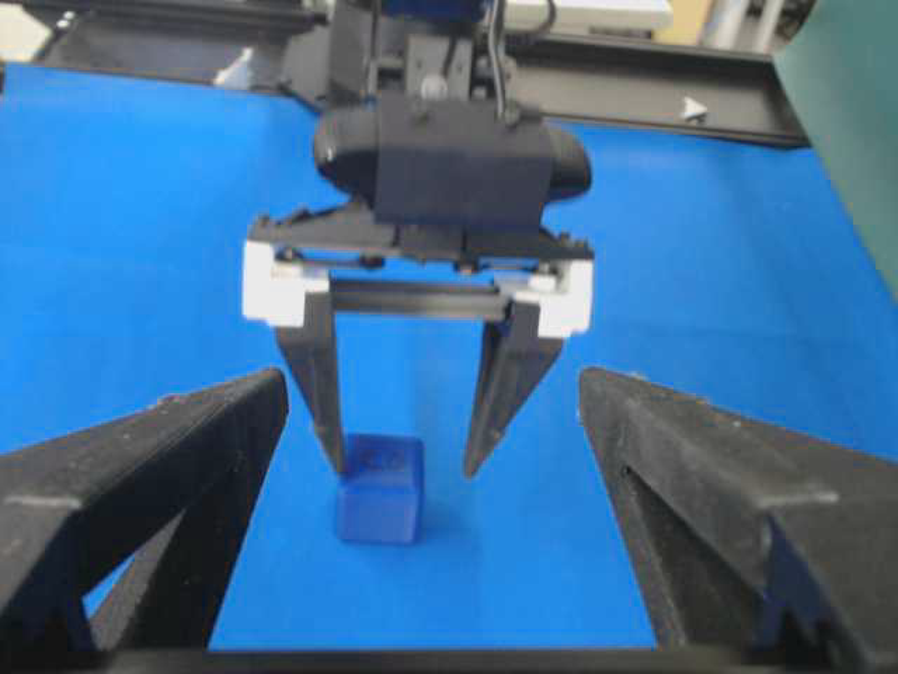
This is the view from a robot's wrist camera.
Quick one: depth of the block? Spell it out.
Four hundred twenty-eight millimetres
Not the length, the width: how wide is the block? Spell it out.
Thirty-nine millimetres
